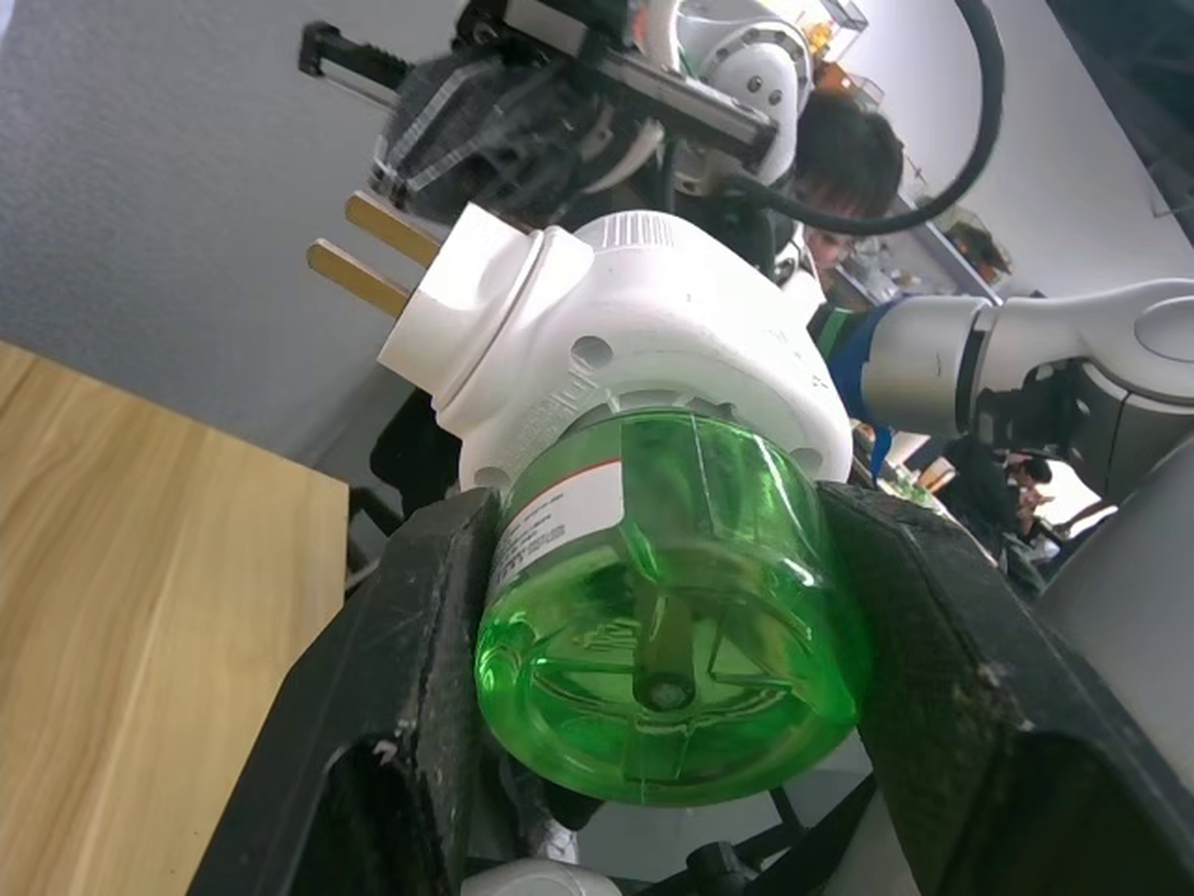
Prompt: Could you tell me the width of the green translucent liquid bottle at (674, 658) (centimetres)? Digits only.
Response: 4.1

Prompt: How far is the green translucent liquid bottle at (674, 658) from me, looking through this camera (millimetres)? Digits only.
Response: 81

